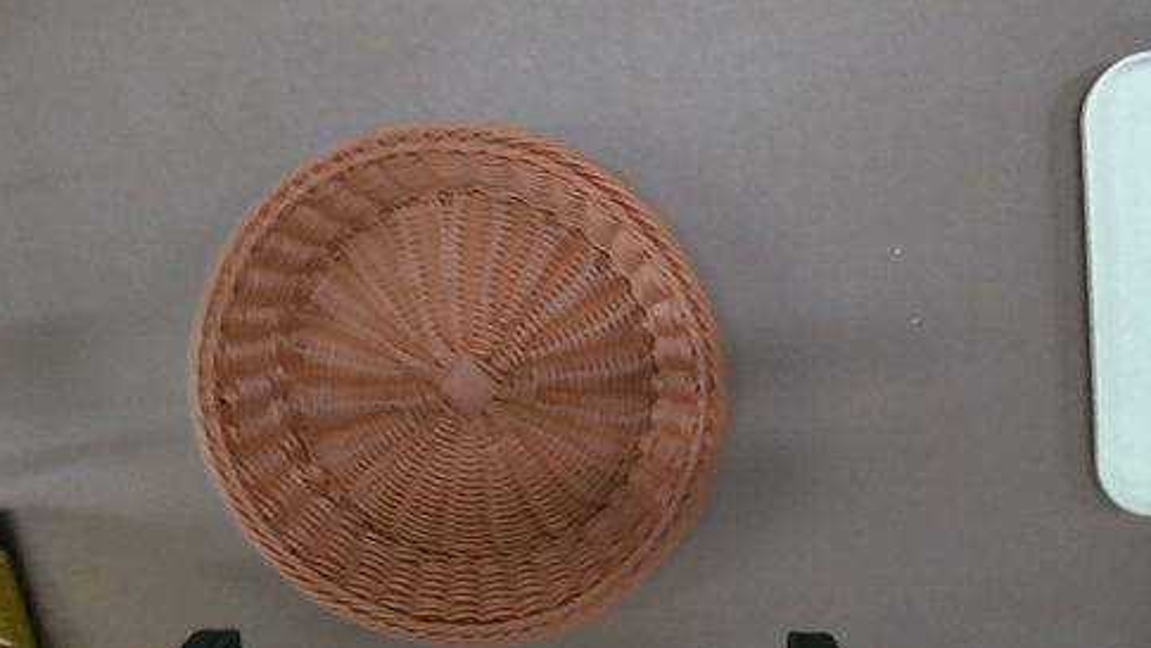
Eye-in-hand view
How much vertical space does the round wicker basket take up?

5.8 cm

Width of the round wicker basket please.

28.9 cm

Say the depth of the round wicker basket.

54.2 cm

